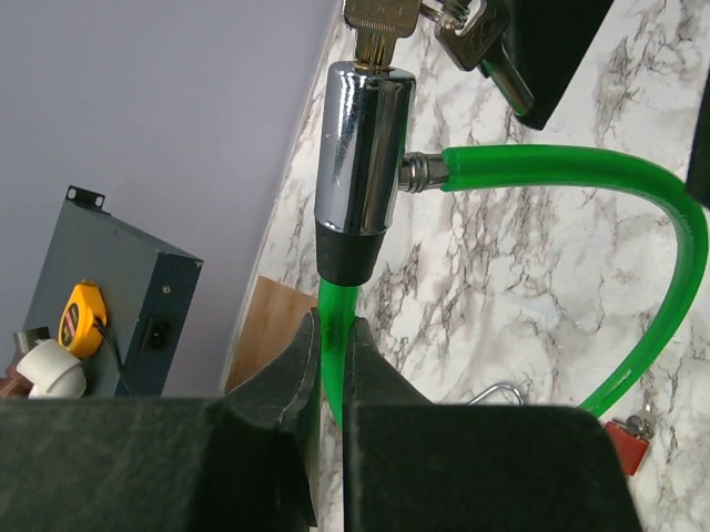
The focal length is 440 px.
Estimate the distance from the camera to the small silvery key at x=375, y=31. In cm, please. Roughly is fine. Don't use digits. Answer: ten centimetres
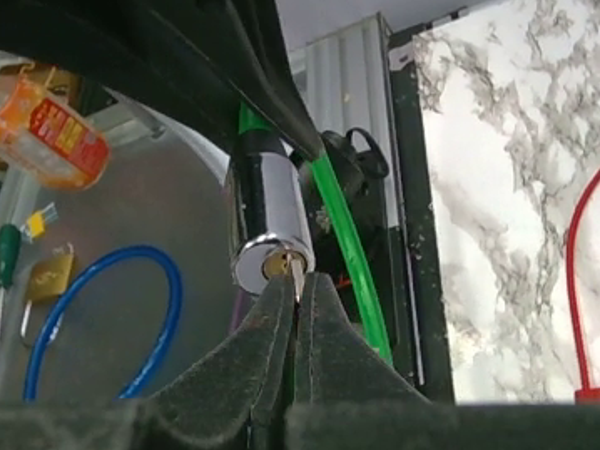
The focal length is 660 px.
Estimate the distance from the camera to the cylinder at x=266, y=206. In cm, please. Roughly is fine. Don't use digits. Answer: eighteen centimetres
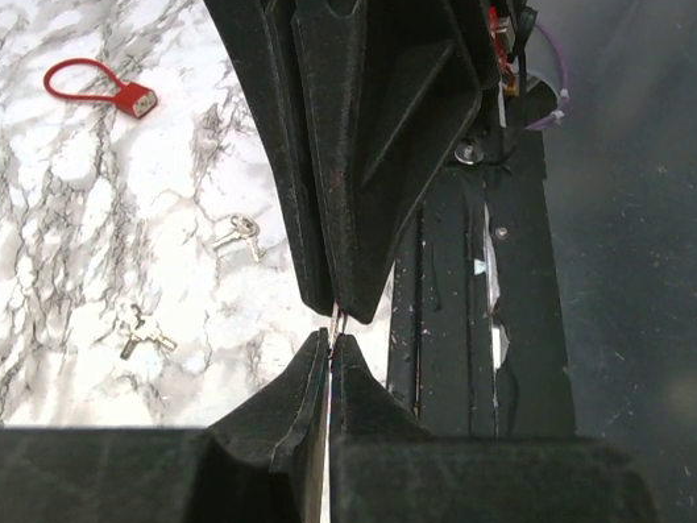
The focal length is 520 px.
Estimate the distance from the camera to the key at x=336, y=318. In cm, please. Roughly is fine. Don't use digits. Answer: fourteen centimetres
